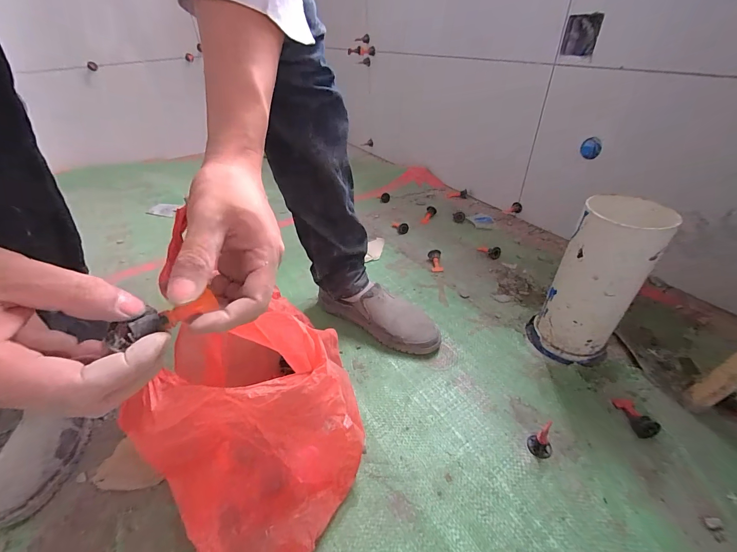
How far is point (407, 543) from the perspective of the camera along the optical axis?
1.291ft

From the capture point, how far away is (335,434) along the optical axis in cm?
37.8

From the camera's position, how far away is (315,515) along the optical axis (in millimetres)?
381

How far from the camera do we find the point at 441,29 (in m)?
1.15

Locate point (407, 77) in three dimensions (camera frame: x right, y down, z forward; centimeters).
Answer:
(15.2, -77.3, 128.2)

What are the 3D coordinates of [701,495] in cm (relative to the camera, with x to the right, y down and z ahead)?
(42.8, 28.2, 42.3)

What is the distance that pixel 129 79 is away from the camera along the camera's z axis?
145.7cm

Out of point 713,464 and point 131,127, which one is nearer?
point 713,464

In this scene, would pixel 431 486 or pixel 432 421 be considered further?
pixel 432 421

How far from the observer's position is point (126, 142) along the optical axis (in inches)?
56.76

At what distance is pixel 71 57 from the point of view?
137.0 centimetres

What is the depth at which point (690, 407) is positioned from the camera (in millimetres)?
513

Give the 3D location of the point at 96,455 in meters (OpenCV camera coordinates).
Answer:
(-0.414, 0.274, 0.503)

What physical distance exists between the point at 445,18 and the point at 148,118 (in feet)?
4.37

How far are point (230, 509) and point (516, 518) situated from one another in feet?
1.13

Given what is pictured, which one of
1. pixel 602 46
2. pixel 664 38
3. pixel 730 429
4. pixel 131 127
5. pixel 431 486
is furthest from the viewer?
pixel 131 127

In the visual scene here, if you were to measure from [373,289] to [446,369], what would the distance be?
0.20m

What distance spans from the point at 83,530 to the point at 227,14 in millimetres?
611

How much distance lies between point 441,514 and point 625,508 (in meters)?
0.23

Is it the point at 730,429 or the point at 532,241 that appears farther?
the point at 532,241

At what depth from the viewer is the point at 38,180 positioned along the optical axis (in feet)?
1.36

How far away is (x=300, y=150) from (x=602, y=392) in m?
0.62

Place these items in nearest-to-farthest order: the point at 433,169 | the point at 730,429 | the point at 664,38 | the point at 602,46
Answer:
the point at 730,429, the point at 664,38, the point at 602,46, the point at 433,169
